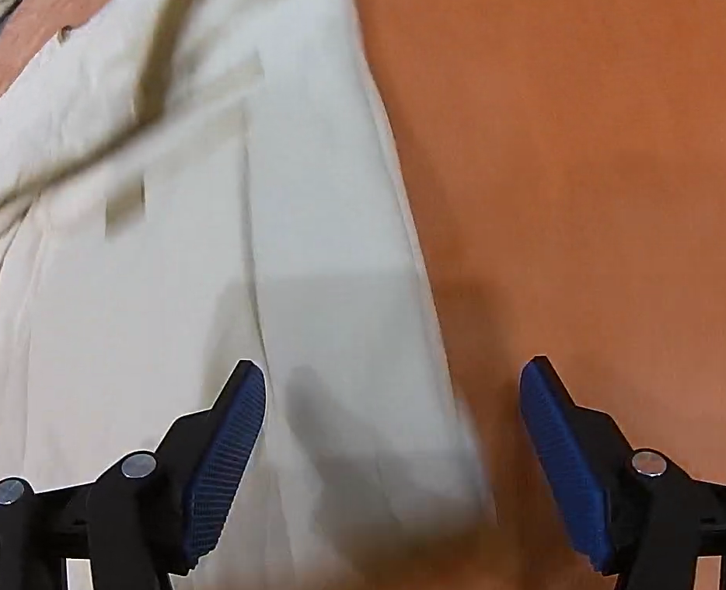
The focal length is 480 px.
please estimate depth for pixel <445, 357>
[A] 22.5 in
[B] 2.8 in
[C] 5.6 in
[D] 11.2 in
C
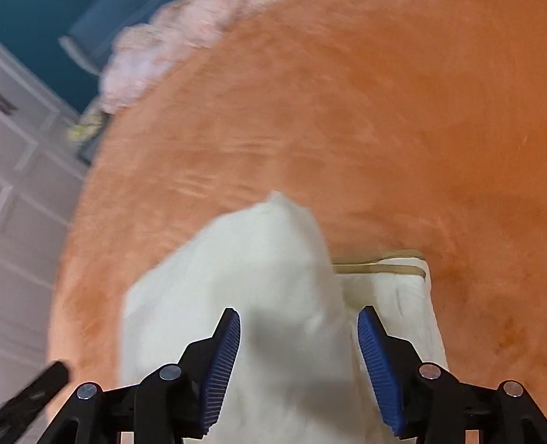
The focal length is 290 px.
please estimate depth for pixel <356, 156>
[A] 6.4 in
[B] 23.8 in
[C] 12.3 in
C
